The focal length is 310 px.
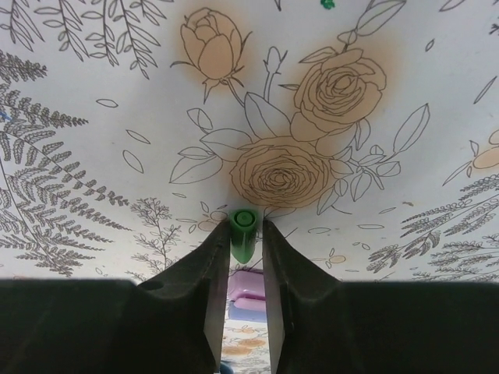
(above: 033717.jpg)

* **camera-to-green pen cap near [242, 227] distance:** 0.139 m
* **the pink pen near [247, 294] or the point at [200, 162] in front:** the point at [200, 162]
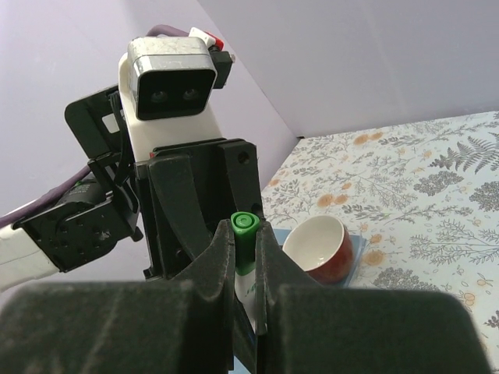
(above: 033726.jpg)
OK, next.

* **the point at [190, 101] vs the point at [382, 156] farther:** the point at [382, 156]
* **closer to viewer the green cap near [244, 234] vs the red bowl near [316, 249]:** the green cap
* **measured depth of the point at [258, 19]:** 0.725 m
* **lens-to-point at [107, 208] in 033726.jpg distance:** 0.235 m
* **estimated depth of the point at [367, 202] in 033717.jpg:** 0.133 m
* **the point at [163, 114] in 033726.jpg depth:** 0.176 m
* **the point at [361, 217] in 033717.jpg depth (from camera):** 0.141 m
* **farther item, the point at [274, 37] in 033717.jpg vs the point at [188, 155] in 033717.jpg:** the point at [188, 155] in 033717.jpg
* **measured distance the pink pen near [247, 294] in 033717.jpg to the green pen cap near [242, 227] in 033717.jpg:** 0.057 m
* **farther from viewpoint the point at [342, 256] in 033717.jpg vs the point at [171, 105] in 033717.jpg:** the point at [342, 256] in 033717.jpg
